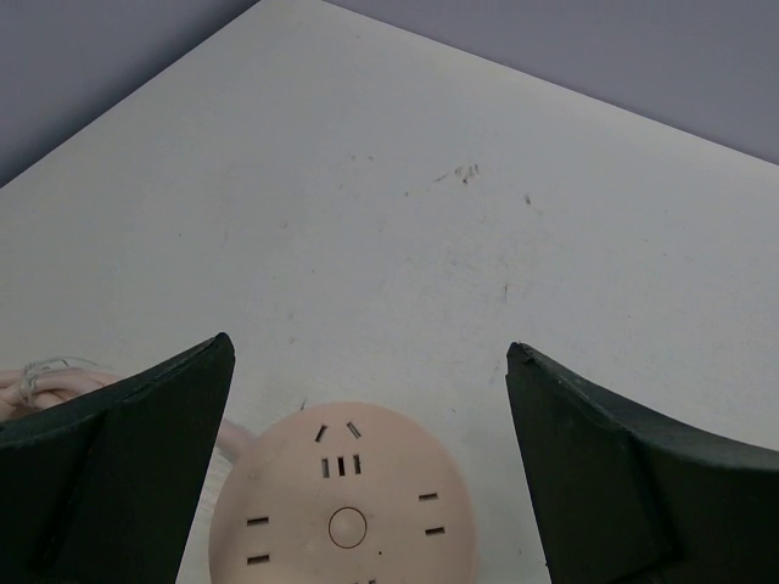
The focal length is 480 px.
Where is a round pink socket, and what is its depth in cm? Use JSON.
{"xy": [345, 505], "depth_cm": 18.2}
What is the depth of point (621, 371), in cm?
27.4
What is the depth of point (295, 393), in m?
0.235
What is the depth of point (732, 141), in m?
0.427
